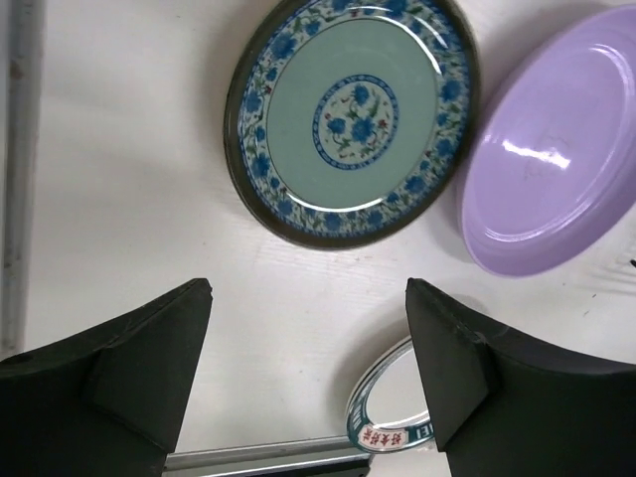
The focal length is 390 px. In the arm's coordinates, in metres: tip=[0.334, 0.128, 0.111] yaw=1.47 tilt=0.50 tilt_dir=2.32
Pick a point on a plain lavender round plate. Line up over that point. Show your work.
Plain lavender round plate: pixel (551, 171)
Spot straight below the gripper: (262, 208)
Offset right in the picture ≈ 0.234 m
Offset up in the picture ≈ -0.015 m (as if seen from straight overhead; perspective puts the point's pixel above the landing spot)
Picture right, in the arm's axes = (cos(yaw), sin(yaw)) = (cos(1.47), sin(1.47)) = (0.101, 0.995)
Picture up, in the arm's axes = (-sin(yaw), cos(yaw)) = (-0.995, 0.101)
Move = offset right × picture right + offset up × picture up = 0.234 × (0.101, 0.995) + (-0.015) × (-0.995, 0.101) = (0.039, 0.231) m
New position = tip + move = (0.334, 0.128) + (0.039, 0.231) = (0.373, 0.359) m
Length of the move = √(0.039² + 0.231²) = 0.234 m
Lined up to begin with (within 0.02 m)? 0.234 ≥ 0.02, so no
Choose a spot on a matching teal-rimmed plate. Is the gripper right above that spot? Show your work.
Matching teal-rimmed plate: pixel (354, 93)
Spot straight below the gripper: (262, 208)
Offset right in the picture ≈ 0.057 m
Offset up in the picture ≈ 0.054 m
Picture right, in the arm's axes = (cos(yaw), sin(yaw)) = (cos(1.47), sin(1.47)) = (0.101, 0.995)
Picture up, in the arm's axes = (-sin(yaw), cos(yaw)) = (-0.995, 0.101)
Move = offset right × picture right + offset up × picture up = 0.057 × (0.101, 0.995) + 0.054 × (-0.995, 0.101) = (-0.048, 0.062) m
New position = tip + move = (0.334, 0.128) + (-0.048, 0.062) = (0.286, 0.190) m
Length of the move = √((-0.048)² + 0.062²) = 0.078 m
Lined up (within 0.02 m)? 0.078 ≥ 0.02, so no
